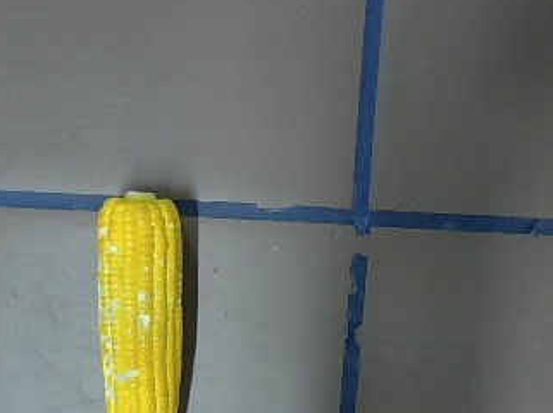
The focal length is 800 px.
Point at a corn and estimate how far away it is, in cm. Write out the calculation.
Location: (140, 222)
Edge pixels: (101, 347), (182, 345)
Apparent span = √((182 − 101)² + (347 − 345)²) = 81 px
Actual span ≈ 4.7 cm
Distance = focal length × actual span ÷ apparent span = 800 × 4.7 ÷ 81 = 46.4 cm
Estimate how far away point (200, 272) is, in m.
0.483
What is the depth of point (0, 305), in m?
0.490
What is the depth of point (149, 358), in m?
0.468
